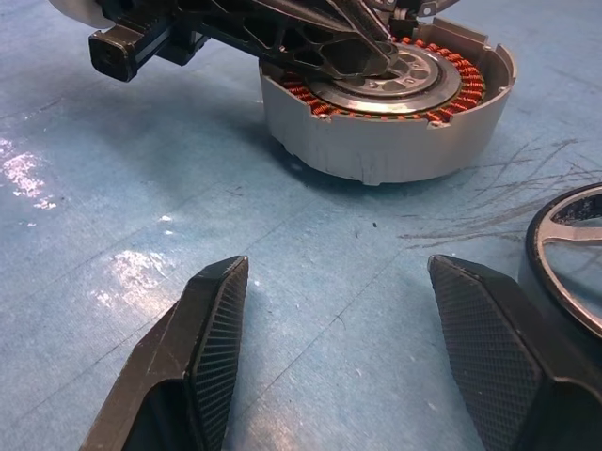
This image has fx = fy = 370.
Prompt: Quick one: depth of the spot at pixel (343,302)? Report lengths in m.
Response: Somewhere near 0.116 metres.

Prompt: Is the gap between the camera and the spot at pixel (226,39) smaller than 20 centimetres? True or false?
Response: True

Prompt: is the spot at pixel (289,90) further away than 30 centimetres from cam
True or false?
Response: False

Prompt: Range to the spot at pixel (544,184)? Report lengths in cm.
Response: 15.0 centimetres.

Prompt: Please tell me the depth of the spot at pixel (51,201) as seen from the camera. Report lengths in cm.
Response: Looks like 14.6 centimetres.

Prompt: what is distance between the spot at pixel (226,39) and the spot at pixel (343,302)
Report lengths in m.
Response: They're about 0.098 metres apart.

